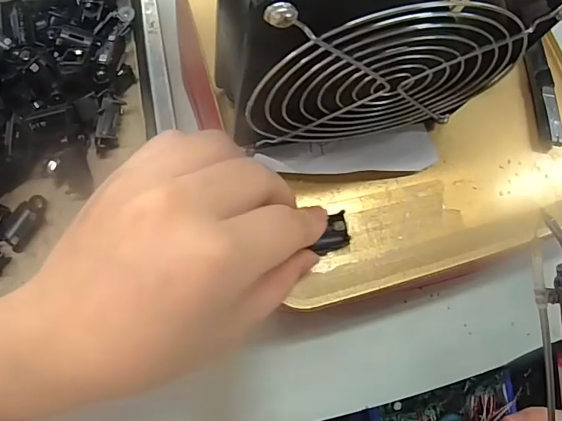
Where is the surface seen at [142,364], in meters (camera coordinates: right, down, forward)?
(-0.044, 0.050, 0.140)

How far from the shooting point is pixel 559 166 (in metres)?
0.252

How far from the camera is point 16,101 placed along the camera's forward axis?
248mm

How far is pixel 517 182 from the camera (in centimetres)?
24.3

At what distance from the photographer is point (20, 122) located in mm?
242

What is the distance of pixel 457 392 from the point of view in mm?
655

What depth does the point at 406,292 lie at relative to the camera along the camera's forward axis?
0.284 metres

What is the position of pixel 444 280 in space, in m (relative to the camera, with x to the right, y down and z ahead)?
(0.107, 0.044, 0.292)

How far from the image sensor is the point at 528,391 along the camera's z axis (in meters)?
1.032

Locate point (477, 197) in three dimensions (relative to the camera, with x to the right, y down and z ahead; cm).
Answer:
(10.6, -0.9, 23.8)

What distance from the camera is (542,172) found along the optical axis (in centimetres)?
24.8

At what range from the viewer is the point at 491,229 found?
234 mm

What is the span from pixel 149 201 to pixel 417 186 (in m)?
0.149
